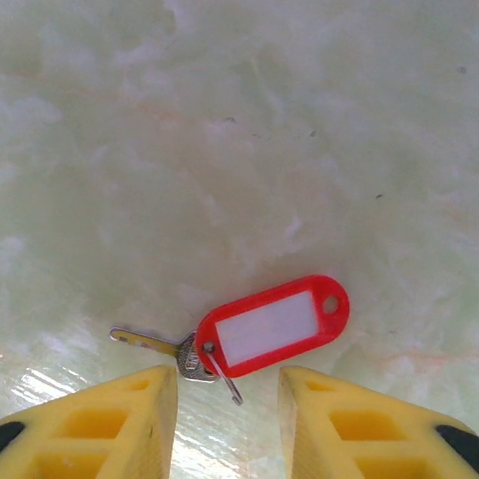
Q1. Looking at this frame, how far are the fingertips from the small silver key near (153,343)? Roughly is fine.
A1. 3 centimetres

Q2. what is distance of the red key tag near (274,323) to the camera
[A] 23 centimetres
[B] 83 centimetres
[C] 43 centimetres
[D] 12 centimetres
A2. D

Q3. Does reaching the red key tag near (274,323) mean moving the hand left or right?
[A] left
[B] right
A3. B

